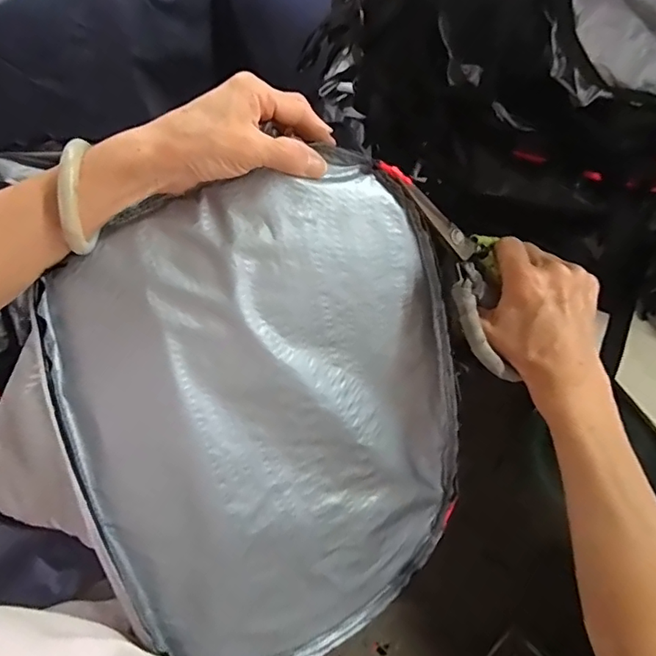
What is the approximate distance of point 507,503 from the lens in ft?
4.342

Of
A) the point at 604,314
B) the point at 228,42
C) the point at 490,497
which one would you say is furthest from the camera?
the point at 490,497

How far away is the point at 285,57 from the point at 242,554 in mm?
1037

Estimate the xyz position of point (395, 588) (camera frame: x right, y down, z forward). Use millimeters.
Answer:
(56, 220, 465)

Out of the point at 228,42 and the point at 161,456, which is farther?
the point at 228,42

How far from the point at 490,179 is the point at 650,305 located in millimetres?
326

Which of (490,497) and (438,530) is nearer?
(438,530)

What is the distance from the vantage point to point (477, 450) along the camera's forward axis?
138.3cm

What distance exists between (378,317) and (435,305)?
0.049 metres

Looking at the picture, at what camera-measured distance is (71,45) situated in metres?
0.997

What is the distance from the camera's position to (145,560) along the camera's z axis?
363 millimetres

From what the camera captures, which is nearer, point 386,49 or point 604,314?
point 386,49

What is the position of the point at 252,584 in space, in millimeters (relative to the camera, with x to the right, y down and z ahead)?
(-56, 183, 387)

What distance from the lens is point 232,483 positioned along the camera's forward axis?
0.370 m

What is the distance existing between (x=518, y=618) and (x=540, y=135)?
1117 millimetres

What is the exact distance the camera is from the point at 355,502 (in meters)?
0.424

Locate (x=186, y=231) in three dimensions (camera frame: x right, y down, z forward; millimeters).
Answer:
(-95, -65, 334)

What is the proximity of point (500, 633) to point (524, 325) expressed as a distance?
112.5 centimetres

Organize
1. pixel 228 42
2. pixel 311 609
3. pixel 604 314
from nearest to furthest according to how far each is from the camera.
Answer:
pixel 311 609 → pixel 604 314 → pixel 228 42

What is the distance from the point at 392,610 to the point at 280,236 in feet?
4.042

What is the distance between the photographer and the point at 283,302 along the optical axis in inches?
13.90

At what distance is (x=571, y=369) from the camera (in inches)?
14.49

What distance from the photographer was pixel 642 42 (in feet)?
1.030
